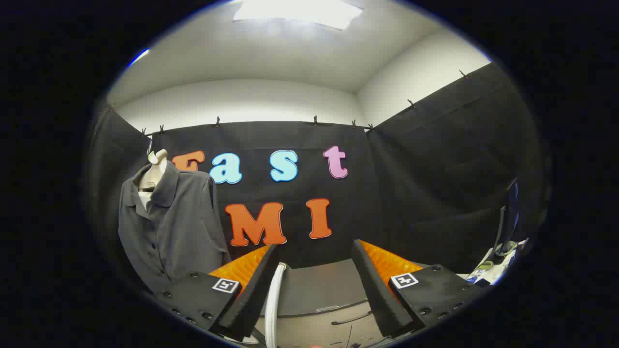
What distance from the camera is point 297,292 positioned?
336 millimetres

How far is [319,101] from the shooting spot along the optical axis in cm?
208.4

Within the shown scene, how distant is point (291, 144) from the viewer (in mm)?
1200

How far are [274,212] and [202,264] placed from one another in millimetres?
751

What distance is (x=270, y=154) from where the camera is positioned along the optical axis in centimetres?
111.9

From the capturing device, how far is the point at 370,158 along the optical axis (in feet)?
4.54

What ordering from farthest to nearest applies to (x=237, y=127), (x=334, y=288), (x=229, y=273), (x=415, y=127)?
(x=237, y=127), (x=415, y=127), (x=334, y=288), (x=229, y=273)

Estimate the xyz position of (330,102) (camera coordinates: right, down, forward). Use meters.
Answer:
(0.240, -1.356, 2.140)

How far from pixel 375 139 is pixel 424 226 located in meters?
1.00

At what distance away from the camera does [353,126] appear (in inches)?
57.50

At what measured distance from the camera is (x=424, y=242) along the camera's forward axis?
888 millimetres

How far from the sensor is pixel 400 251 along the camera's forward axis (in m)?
1.07

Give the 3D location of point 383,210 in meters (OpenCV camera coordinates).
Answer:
(0.602, 0.302, 1.272)

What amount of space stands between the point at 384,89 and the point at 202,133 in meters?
2.21

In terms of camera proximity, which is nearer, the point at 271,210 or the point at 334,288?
the point at 334,288

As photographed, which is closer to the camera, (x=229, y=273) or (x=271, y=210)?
(x=229, y=273)

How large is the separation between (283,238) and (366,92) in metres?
2.53
